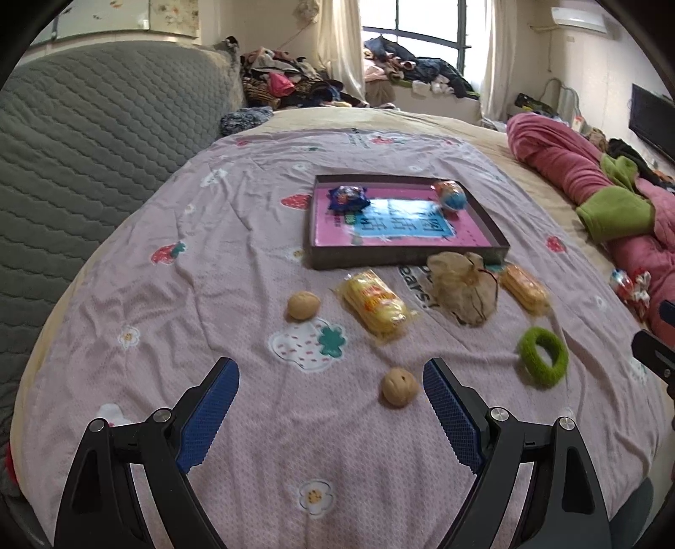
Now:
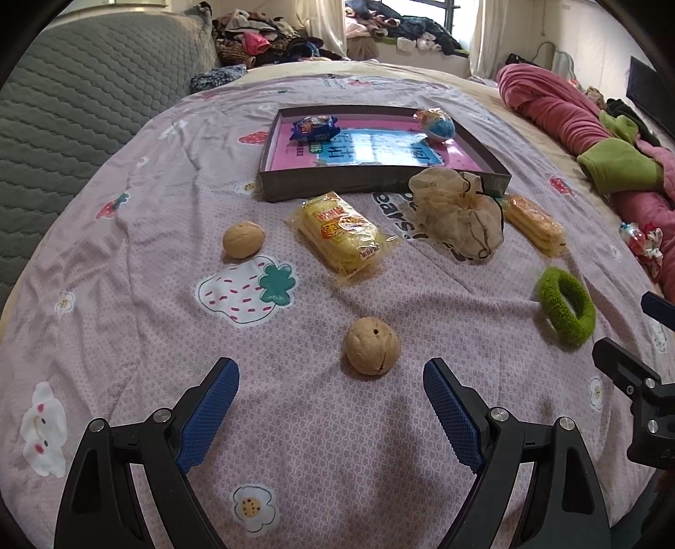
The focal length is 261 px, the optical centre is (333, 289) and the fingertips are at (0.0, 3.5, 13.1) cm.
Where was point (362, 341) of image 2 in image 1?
[395, 384]
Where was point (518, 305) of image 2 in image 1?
[502, 358]
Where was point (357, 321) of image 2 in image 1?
[390, 370]
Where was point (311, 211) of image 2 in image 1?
[356, 288]
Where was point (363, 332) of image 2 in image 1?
[395, 378]
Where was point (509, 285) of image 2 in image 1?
[498, 343]
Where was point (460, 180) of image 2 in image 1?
[465, 262]
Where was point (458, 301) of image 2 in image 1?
[458, 356]
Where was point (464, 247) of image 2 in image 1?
[466, 315]
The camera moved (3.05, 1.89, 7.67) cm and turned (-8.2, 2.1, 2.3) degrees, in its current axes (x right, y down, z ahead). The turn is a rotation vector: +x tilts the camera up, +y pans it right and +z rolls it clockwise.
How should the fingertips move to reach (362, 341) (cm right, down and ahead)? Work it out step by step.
Same point in image 1: (395, 384)
Lens distortion: too large to triangulate
Depth ≈ 14.2 cm
Right of the camera = (x - centre x) * depth / focal length = (362 - 333) * 14.2 / 261 = 1.6 cm
Down from the camera = (y - centre y) * depth / focal length = (341 - 289) * 14.2 / 261 = 2.8 cm
Offset = (right, down, depth) - fingertips = (1.6, 2.8, 14.2) - (0.0, 3.5, 13.1) = (1.6, -0.7, 1.1) cm
If I closed now, would that point be between the fingertips? maybe
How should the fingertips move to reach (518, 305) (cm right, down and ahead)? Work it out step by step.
Same point in image 1: (502, 358)
Lens distortion: too large to triangulate
Depth ≈ 15.9 cm
Right of the camera ≈ 13.8 cm
Down from the camera ≈ 1.2 cm
Offset = (right, down, depth) - fingertips = (13.8, 1.2, 15.9) - (0.0, 3.5, 13.1) = (13.8, -2.3, 2.8) cm
If I closed now, would that point be between the fingertips? no
